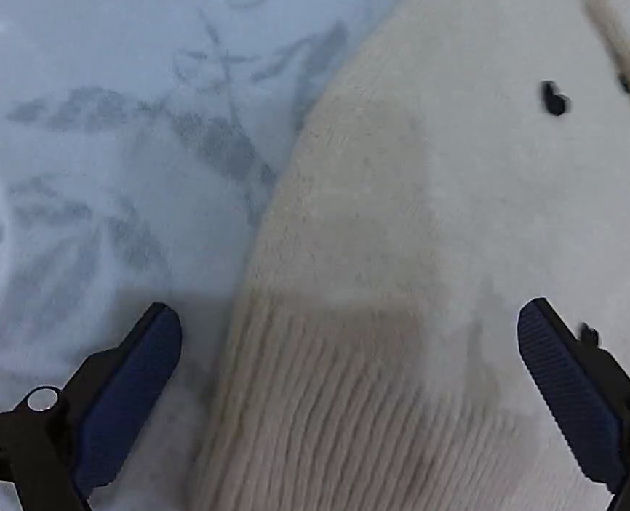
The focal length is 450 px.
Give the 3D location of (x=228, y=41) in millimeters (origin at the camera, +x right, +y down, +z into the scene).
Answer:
(-33, -78, 151)

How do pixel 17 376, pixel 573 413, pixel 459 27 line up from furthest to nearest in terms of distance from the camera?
pixel 459 27 > pixel 17 376 > pixel 573 413

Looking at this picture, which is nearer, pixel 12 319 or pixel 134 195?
pixel 12 319

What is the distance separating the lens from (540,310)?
0.10 metres

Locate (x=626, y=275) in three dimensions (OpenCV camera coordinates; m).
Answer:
(0.203, 0.022, 0.244)

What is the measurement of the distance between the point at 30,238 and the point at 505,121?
0.693 feet

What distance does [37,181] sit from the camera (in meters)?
0.12

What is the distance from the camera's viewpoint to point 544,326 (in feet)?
0.33

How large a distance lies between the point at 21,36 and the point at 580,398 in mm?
190

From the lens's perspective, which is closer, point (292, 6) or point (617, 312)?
point (292, 6)

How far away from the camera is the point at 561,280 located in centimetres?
20.9

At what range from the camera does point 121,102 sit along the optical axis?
0.13 meters

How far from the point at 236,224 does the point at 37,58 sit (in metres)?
0.09

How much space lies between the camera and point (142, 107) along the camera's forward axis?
0.442 feet

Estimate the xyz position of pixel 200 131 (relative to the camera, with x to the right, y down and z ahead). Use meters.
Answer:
(-0.039, -0.041, 0.143)

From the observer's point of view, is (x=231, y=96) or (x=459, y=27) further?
(x=459, y=27)

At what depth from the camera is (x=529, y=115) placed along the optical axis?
8.44 inches

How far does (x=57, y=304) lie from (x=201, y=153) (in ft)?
0.22

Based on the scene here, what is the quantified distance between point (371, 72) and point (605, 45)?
266 millimetres

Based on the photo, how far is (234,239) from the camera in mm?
144

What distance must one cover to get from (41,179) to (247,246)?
7.0 centimetres

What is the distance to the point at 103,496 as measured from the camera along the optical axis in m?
0.11

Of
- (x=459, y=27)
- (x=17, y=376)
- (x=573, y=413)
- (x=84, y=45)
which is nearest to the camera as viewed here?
(x=573, y=413)
